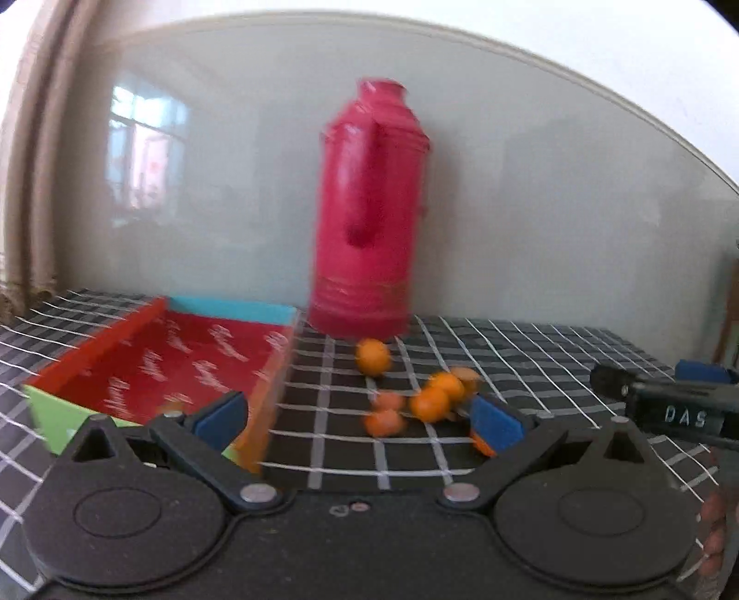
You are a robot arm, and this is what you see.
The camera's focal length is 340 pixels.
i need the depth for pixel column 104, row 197 50.9 centimetres
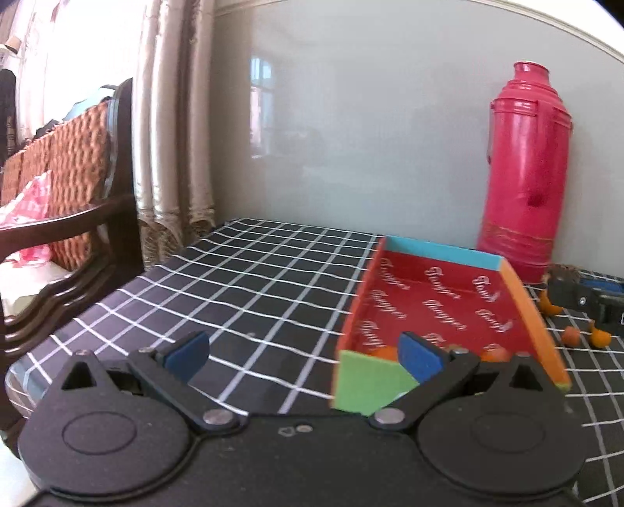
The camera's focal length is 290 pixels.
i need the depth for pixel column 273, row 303 31.6 centimetres
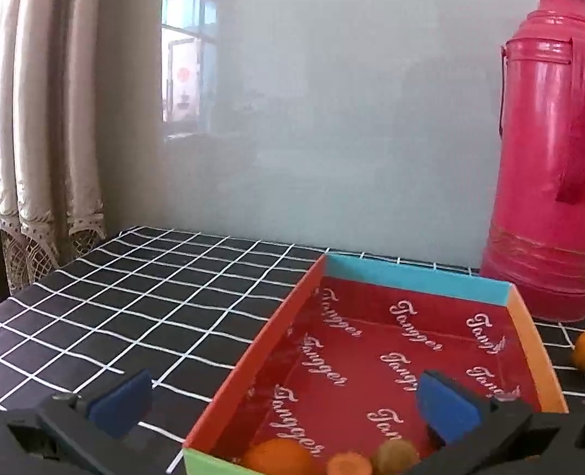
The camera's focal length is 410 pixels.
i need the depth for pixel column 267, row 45 52.0 centimetres
